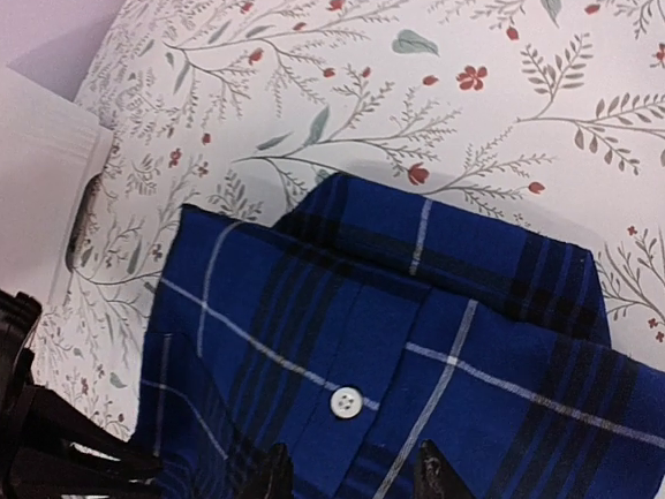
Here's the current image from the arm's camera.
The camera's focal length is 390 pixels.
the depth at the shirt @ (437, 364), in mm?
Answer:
Estimated at 133 millimeters.
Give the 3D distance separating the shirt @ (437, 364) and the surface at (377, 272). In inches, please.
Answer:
approx 1.8 inches
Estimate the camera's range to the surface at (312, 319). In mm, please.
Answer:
It's 161 millimeters away.
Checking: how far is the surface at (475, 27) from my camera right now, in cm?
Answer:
It's 18.6 centimeters away.
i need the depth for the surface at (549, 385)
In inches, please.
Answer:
About 4.5 inches from the camera.
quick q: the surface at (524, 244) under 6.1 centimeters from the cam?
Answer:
No.
